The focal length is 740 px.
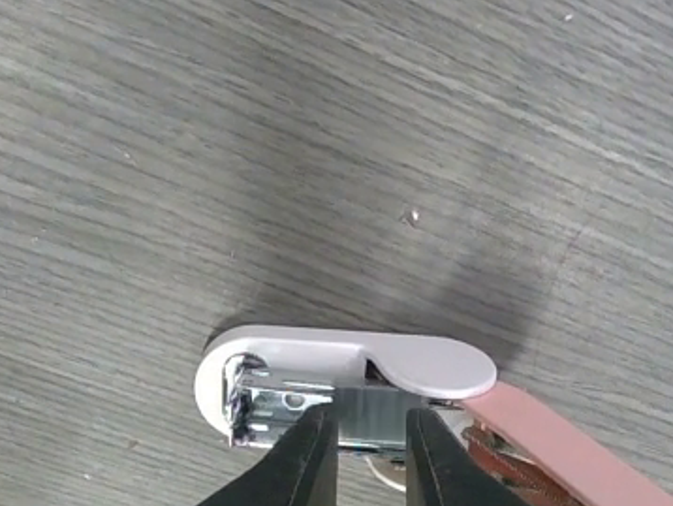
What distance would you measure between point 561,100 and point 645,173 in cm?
2.5

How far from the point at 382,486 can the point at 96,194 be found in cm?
9.8

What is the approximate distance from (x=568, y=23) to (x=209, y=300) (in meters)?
0.10

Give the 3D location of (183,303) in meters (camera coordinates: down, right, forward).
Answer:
(0.012, -0.034, 0.169)

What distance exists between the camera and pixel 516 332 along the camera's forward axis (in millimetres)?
171

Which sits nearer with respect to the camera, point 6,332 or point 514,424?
point 514,424

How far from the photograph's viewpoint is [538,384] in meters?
0.18

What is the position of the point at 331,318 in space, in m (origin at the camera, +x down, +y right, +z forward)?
(0.015, -0.001, 0.170)

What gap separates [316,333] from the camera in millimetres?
166

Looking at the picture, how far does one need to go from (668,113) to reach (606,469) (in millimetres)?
75

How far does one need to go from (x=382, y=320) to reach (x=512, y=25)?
68 millimetres

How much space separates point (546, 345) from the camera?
17.2 cm

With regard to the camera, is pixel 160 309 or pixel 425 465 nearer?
pixel 425 465

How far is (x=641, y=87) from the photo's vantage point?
0.502 feet

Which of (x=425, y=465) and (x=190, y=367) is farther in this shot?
(x=190, y=367)

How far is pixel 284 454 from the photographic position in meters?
0.11

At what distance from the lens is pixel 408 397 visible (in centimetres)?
15.8

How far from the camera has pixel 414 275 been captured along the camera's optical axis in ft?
0.55

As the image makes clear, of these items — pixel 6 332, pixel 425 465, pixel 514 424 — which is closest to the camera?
pixel 425 465

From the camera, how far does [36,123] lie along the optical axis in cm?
15.6

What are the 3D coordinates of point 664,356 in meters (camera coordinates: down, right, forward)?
(0.025, 0.080, 0.173)

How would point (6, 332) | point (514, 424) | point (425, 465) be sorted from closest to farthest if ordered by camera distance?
point (425, 465) < point (514, 424) < point (6, 332)

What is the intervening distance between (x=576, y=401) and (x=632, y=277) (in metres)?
0.03
